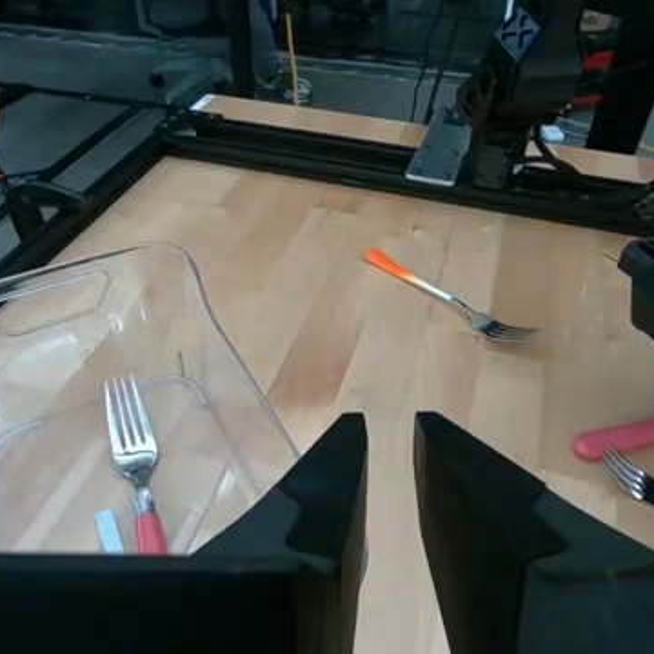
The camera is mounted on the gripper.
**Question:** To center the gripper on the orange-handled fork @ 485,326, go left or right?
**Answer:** Right.

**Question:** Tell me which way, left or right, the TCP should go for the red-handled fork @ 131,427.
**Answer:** Left.

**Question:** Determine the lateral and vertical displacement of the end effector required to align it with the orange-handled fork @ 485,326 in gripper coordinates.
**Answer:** Right 11.1 cm, then down 10.0 cm.

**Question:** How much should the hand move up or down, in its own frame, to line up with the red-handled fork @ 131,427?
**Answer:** Down 13.2 cm.

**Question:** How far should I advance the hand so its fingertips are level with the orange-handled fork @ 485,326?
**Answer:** Roughly 34.6 cm.

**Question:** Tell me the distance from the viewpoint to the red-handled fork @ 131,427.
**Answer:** Roughly 37.9 cm.

